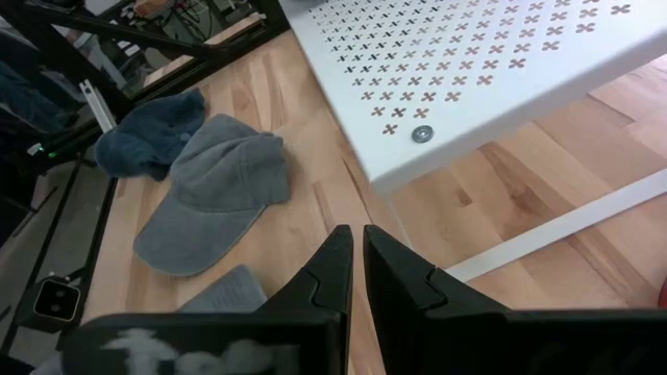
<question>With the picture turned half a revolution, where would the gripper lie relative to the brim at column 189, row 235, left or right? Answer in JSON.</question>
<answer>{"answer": "left"}</answer>
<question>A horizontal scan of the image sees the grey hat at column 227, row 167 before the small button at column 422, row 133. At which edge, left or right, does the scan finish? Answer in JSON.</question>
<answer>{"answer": "right"}</answer>
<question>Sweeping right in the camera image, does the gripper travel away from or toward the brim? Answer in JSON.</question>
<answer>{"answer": "away from"}</answer>
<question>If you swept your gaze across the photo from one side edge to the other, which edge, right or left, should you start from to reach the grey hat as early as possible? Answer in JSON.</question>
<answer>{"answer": "left"}</answer>
